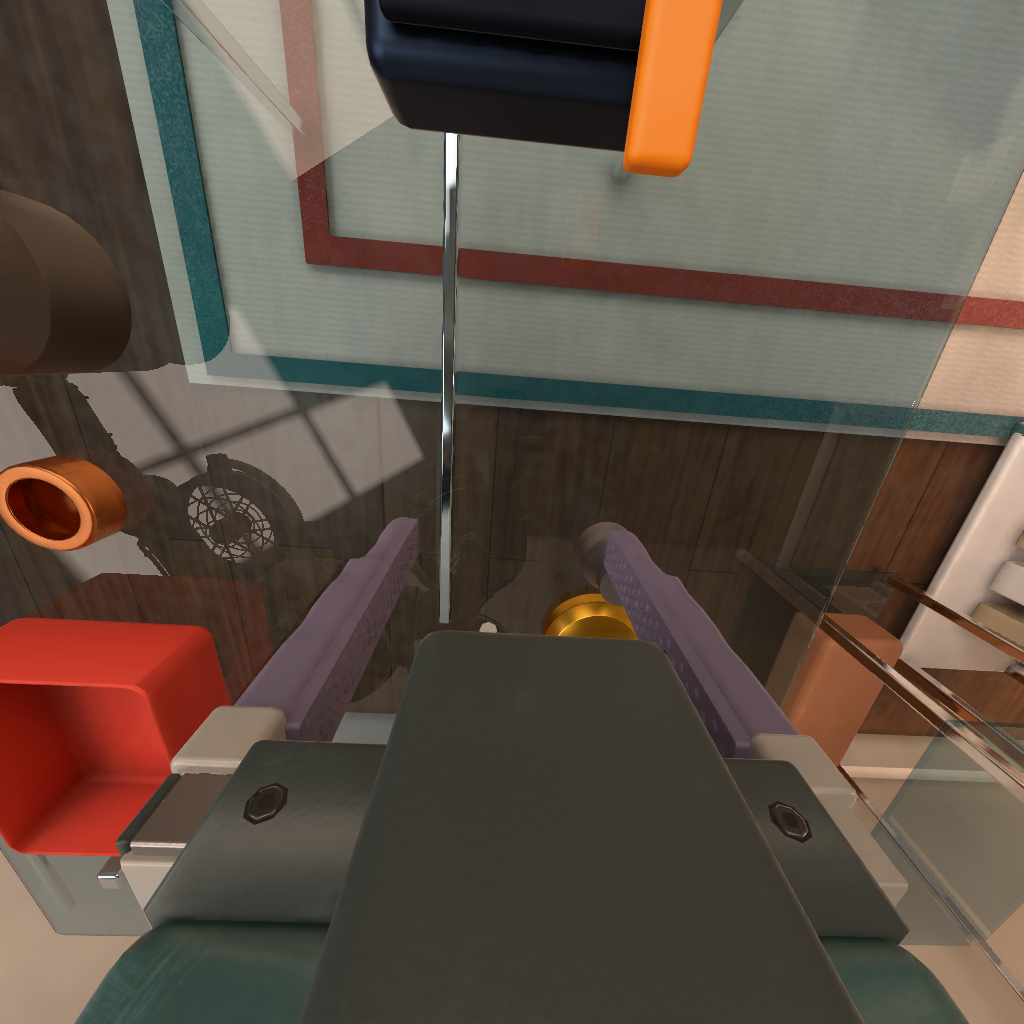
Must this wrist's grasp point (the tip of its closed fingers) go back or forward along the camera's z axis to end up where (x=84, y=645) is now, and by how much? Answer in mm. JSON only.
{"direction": "forward", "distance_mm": 72}

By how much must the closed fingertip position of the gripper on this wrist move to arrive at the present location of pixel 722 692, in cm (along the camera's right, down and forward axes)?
(4.5, 2.6, -8.4)

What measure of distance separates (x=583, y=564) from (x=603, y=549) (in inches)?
0.66

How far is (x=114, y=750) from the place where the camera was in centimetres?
30.6

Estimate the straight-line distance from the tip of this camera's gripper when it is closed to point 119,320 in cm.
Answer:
22.3

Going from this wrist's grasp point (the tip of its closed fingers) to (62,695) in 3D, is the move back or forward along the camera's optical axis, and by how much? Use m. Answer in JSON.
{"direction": "forward", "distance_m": 0.116}

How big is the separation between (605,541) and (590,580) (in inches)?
0.99

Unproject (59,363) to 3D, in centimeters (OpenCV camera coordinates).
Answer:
(-20.9, -6.9, 18.0)

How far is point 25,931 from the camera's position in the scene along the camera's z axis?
0.79 m

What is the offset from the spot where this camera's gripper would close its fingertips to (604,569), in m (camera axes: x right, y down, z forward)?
(0.049, 0.018, 0.041)

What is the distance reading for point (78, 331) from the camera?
0.578 ft

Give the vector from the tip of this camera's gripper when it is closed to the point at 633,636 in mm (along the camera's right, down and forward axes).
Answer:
(80, 69, 89)

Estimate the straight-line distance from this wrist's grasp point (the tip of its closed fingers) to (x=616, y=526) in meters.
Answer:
0.10

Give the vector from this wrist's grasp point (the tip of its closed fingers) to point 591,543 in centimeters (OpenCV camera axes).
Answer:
(4.6, 0.6, 6.0)

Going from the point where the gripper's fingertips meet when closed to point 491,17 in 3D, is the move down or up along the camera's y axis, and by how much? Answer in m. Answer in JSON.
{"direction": "up", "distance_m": 0.169}

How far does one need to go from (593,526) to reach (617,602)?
0.05 m

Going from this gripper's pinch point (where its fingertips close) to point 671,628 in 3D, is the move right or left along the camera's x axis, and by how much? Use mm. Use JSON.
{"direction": "right", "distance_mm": 42}

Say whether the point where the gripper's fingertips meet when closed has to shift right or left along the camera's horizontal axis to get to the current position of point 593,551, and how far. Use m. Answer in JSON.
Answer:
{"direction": "right", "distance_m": 0.046}

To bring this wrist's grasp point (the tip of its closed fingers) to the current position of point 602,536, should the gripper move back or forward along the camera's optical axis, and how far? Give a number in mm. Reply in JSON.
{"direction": "forward", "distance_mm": 59}

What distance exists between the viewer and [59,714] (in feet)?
0.95
